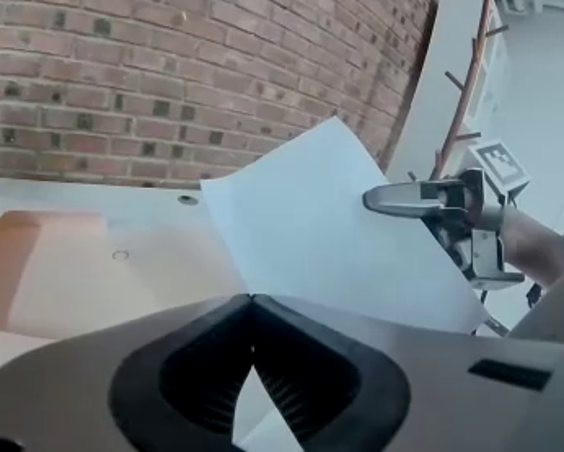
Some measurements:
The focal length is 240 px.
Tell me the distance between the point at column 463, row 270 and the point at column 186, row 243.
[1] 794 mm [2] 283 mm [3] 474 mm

[3] 474 mm

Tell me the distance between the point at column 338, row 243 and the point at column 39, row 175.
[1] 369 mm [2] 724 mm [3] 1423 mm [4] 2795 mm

[2] 724 mm

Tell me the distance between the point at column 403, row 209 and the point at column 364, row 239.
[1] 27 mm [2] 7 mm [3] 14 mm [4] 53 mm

[4] 53 mm

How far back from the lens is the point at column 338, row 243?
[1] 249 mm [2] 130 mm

[1] 249 mm

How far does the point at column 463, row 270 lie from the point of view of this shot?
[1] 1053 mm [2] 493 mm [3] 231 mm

[3] 231 mm

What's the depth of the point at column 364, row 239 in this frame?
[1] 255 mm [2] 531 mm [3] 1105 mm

[1] 255 mm

